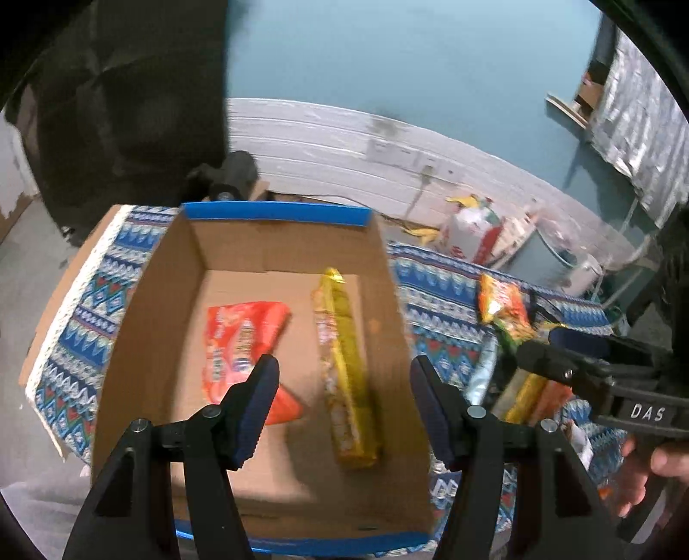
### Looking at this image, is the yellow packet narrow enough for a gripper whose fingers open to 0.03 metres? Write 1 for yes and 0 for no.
0

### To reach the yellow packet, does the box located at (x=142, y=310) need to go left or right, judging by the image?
right

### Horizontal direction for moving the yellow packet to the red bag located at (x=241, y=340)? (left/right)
left

